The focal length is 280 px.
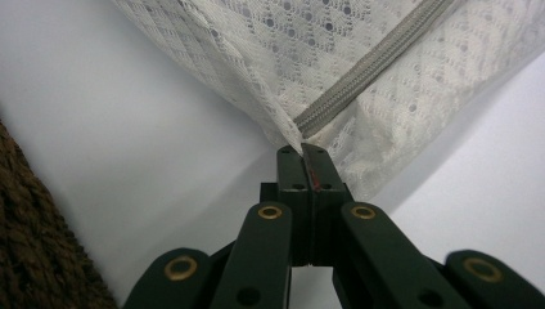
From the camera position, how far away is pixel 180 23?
0.274ft

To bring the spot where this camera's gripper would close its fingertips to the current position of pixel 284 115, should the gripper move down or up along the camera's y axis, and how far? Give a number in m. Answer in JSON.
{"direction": "up", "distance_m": 0.020}

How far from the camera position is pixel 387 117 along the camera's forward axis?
10.1 cm

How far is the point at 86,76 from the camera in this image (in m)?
0.121

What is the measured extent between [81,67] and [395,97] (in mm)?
134

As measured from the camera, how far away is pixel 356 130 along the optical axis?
0.100 meters

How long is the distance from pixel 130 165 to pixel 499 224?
0.494 feet

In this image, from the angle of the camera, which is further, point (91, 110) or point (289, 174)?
point (91, 110)

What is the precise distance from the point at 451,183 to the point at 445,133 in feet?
0.072

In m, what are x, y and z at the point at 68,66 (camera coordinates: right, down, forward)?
(-0.090, -0.039, 0.122)

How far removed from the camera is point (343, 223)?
6.4 centimetres

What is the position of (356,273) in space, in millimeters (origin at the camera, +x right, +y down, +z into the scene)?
(18, 26, 61)

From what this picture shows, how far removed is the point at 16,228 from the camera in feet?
0.265

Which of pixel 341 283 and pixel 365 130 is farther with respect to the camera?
pixel 365 130

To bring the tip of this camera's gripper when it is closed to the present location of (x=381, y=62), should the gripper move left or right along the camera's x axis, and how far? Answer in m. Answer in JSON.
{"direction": "right", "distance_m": 0.036}

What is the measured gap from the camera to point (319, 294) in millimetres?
103

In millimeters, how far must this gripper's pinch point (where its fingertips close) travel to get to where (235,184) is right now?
25

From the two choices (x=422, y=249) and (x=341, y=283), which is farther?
(x=422, y=249)

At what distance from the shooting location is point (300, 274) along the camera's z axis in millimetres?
104

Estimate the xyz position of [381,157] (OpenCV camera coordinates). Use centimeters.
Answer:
(3.7, 0.1, 9.6)

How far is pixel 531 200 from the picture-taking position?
0.115 metres

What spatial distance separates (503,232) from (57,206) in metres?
0.176

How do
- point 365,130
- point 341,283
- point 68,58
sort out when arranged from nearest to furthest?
point 341,283
point 365,130
point 68,58

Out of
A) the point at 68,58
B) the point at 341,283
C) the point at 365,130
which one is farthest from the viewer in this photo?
the point at 68,58

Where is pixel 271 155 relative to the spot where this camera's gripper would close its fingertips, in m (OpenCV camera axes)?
(-0.010, -0.007, 0.002)

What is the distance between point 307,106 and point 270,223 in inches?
2.19

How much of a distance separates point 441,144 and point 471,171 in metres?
0.016
